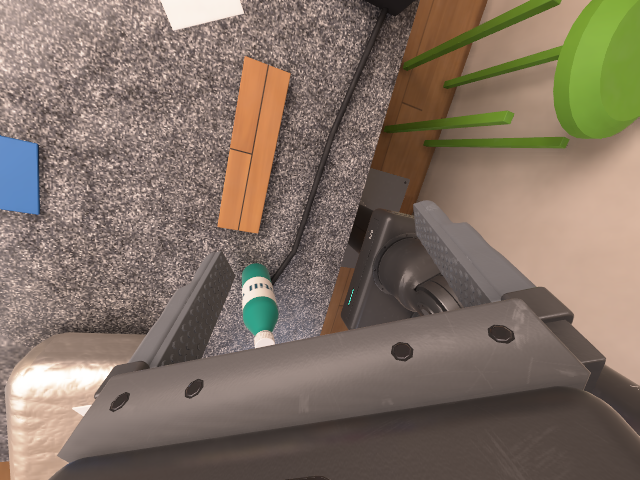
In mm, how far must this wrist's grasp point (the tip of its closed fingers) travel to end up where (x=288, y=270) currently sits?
542

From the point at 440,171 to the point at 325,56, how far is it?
110.3 cm

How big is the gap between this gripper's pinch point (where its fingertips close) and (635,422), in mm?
352

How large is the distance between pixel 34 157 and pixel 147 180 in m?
0.172

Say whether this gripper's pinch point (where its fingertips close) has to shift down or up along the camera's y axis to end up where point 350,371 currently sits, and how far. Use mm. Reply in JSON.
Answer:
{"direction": "down", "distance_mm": 27}

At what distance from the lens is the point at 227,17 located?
484mm

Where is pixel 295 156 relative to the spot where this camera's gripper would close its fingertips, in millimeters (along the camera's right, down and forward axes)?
(-54, -188, 443)

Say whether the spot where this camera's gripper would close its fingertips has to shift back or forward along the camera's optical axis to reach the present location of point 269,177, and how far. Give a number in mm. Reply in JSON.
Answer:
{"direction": "forward", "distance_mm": 429}

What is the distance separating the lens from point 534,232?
962 millimetres

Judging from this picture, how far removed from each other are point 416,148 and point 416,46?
0.477 metres

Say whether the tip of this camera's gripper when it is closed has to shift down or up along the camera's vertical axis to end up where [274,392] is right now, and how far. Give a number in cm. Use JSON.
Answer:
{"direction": "down", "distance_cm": 3.2}

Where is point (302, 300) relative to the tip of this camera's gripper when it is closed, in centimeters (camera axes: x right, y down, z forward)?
(-4.6, 16.3, 57.1)

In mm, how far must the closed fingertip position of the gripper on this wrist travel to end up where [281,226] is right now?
497

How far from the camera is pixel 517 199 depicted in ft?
3.403

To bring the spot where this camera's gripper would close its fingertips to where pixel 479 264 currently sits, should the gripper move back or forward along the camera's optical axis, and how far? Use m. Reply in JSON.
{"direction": "back", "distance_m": 0.063}

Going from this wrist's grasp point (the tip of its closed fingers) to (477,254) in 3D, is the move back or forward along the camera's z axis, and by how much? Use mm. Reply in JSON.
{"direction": "back", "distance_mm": 59}

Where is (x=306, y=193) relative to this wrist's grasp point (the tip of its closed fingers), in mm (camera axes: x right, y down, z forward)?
(-31, -112, 478)

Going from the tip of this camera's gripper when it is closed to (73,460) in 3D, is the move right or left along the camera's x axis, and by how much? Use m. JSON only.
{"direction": "left", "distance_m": 0.055}

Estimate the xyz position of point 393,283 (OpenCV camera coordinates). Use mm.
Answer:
(163, 97, 593)

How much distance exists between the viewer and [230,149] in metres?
0.544
